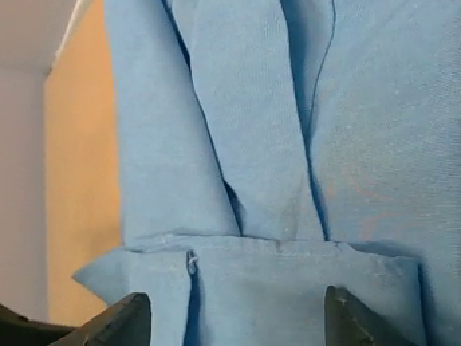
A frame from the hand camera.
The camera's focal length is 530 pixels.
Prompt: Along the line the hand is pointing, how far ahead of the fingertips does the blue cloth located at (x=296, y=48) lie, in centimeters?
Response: 7.0

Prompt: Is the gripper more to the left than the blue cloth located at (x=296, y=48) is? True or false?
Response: true

